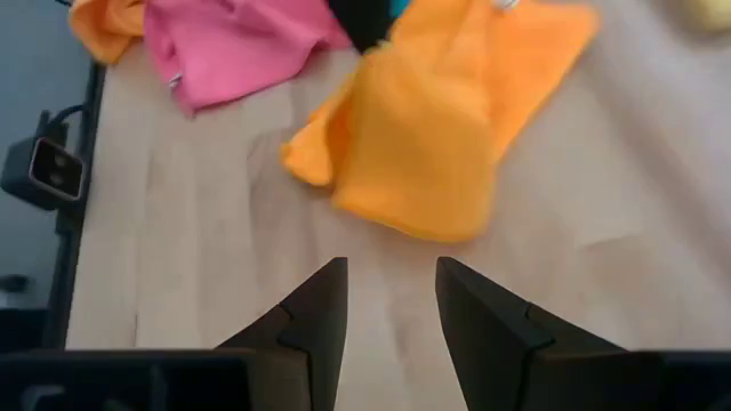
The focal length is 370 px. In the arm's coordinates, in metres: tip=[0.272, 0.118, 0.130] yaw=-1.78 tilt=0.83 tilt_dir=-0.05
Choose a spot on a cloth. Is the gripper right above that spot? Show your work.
Cloth: pixel (440, 137)
Spot straight below the gripper: (417, 335)
Error right in the image ≈ 0.021 m
Error up in the image ≈ 0.090 m
Image right, in the arm's axes = (cos(yaw), sin(yaw)) = (cos(-1.78), sin(-1.78)) = (-0.208, -0.978)
Image up, in the arm's axes = (-sin(yaw), cos(yaw)) = (0.978, -0.208)
Move = error right · image right + error up · image up = 0.021 · (-0.208, -0.978) + 0.090 · (0.978, -0.208) = (0.084, -0.039) m
Target = tip + move = (0.272, 0.118) + (0.084, -0.039) = (0.356, 0.079) m
Length of the move = √(0.084² + (-0.039)²) = 0.093 m
Lined up (within 0.02 m)? 0.093 ≥ 0.02, so no
